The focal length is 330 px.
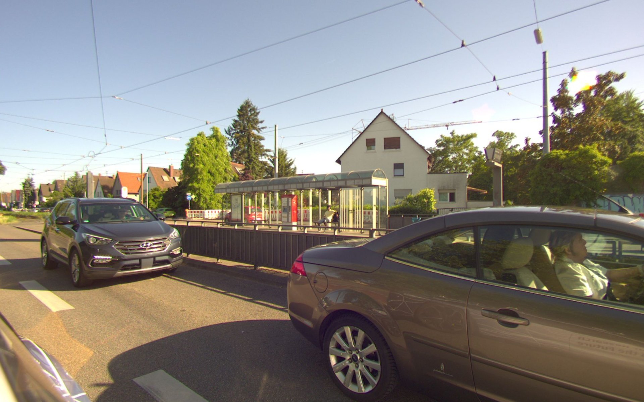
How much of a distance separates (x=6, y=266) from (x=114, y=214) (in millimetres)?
2897

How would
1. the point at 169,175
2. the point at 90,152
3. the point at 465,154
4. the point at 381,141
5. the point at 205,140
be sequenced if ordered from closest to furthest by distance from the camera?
the point at 90,152 → the point at 381,141 → the point at 205,140 → the point at 465,154 → the point at 169,175

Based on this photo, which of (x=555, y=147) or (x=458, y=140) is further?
(x=458, y=140)

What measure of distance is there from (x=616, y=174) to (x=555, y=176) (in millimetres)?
6370

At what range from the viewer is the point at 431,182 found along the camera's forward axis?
114 feet

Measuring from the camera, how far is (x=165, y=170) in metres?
74.7

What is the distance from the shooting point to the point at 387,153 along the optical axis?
36093 mm

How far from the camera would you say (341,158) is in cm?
3750

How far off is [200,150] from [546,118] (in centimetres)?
3912

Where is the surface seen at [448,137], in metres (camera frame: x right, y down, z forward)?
(22.69, -10.42, 57.63)

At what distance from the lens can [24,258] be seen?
9.83 m

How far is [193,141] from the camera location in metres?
45.7

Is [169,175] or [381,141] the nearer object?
[381,141]

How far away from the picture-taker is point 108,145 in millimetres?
20562

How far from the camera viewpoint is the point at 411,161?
35369 mm

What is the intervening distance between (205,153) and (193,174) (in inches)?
126

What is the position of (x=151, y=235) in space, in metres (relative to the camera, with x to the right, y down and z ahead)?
(-3.25, 0.69, 6.59)

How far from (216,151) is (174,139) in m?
11.5

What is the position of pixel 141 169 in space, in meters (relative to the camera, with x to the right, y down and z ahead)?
(-30.64, -5.25, 58.26)

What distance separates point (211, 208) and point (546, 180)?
38182mm

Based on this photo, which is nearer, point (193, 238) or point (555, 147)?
point (193, 238)

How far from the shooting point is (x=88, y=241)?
6.01 m

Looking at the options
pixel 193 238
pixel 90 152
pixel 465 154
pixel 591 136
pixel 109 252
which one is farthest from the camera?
pixel 465 154
